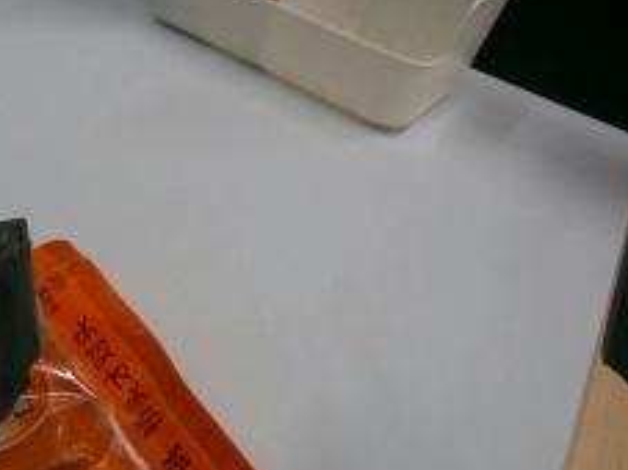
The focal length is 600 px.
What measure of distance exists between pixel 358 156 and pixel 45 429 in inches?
9.67

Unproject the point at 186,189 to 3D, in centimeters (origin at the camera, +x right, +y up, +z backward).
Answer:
(-6.2, 2.2, -28.5)

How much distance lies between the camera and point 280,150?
337 mm

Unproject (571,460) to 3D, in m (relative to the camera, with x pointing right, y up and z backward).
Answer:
(0.094, -0.083, -0.230)

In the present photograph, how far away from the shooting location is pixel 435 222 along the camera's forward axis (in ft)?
1.06

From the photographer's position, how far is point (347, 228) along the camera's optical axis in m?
0.30

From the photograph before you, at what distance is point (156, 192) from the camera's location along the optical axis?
0.28 m

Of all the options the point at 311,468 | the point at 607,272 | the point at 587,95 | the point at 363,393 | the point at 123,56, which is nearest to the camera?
the point at 311,468

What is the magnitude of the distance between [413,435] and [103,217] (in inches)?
6.02

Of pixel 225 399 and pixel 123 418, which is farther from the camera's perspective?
pixel 225 399

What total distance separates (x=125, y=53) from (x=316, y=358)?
0.843ft

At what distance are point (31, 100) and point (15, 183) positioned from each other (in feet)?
0.25

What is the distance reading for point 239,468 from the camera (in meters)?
0.15

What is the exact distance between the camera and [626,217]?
1.285ft

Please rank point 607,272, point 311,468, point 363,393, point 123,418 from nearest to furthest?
point 123,418
point 311,468
point 363,393
point 607,272

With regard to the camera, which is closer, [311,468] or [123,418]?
[123,418]

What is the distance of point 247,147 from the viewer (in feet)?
1.08

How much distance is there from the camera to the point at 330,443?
7.85 inches

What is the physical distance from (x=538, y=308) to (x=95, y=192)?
0.21m

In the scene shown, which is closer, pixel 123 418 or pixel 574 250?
pixel 123 418

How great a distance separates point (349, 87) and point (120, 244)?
0.639ft

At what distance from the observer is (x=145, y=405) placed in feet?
0.55

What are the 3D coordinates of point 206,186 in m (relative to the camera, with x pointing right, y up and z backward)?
(-0.053, 0.024, -0.291)
